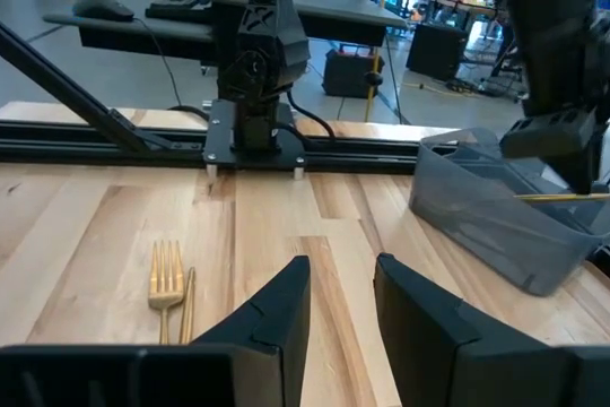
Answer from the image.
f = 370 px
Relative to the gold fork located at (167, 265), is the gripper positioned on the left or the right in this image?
Right.
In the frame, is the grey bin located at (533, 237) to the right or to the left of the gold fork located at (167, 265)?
Right.
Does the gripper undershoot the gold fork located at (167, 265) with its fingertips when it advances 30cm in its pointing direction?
No.
